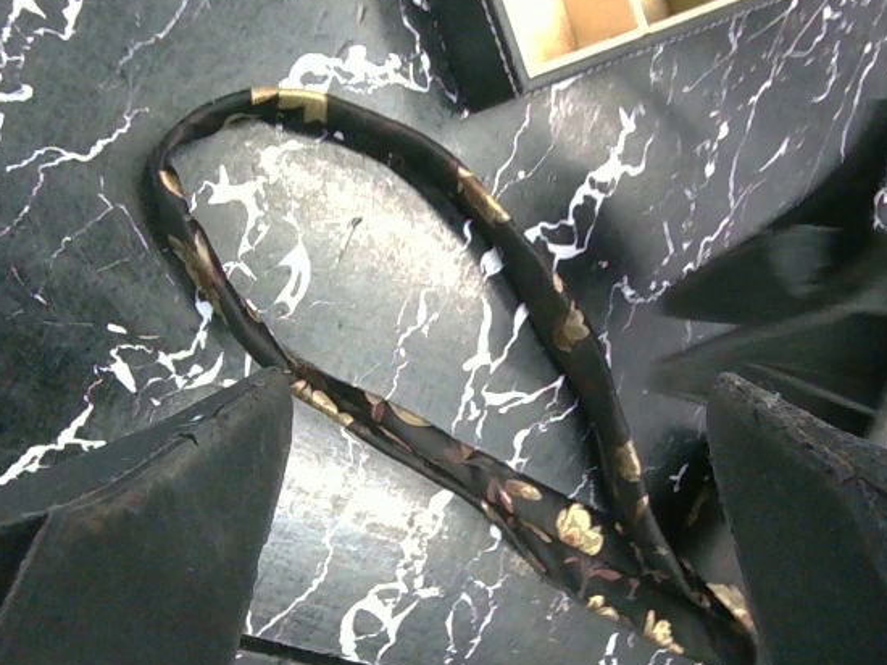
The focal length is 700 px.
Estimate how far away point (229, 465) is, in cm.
11.6
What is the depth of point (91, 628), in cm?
7.8
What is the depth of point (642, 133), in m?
0.34
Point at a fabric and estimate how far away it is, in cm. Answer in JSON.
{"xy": [599, 552], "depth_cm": 34.5}
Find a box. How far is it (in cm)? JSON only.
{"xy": [542, 8], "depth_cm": 30.5}
